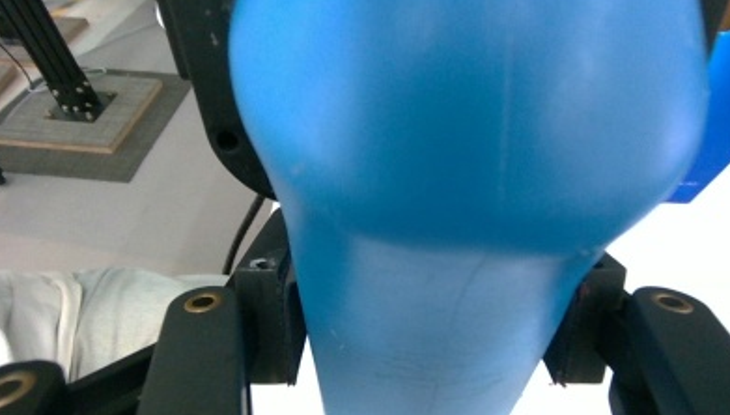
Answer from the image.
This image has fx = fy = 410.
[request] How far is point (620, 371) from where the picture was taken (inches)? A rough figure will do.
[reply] 3 inches
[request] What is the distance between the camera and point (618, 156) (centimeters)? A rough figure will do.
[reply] 4 centimeters
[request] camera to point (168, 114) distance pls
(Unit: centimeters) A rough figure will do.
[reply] 153 centimeters
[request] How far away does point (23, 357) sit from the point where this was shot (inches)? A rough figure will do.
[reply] 14 inches
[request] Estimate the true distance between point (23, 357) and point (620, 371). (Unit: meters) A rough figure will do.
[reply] 0.44 meters
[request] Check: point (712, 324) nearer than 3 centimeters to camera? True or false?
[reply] false
